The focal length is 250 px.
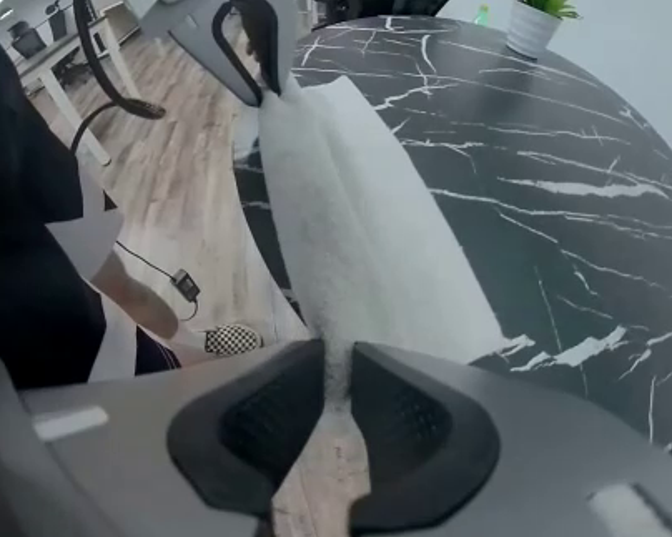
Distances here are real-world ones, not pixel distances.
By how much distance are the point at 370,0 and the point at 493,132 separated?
1.04 m

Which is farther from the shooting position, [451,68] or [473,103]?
[451,68]

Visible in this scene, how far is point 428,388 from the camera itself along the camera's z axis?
0.241 feet

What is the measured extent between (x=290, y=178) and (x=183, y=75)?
8.304ft

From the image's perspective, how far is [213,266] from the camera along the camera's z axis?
940mm

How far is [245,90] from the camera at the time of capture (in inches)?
6.66

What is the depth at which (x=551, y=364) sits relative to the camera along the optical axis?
12.8cm

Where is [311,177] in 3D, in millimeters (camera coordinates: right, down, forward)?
(-15, -57, 149)

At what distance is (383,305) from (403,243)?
5.0 centimetres

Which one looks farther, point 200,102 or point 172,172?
point 200,102

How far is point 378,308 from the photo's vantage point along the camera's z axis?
129mm

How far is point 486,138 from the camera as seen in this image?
0.666 ft

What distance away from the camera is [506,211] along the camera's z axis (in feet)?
0.56

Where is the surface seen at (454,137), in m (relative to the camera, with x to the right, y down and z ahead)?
(0.115, -0.122, 0.203)

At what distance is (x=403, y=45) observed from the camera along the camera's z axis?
293 millimetres

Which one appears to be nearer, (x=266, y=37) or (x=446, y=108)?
(x=266, y=37)

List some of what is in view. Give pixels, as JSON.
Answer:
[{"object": "towel", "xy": [363, 218]}]

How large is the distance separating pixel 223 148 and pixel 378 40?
3.821 ft
